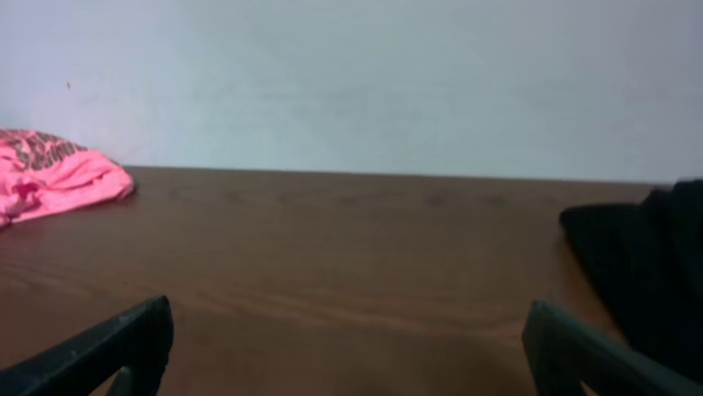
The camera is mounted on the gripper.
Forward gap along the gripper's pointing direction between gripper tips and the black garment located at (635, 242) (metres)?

0.209 metres.

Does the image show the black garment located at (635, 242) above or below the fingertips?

Above.

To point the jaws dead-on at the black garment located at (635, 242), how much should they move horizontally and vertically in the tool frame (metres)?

Right 0.264 metres; down 0.103 metres.

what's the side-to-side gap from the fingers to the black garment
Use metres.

Right 0.264 metres.

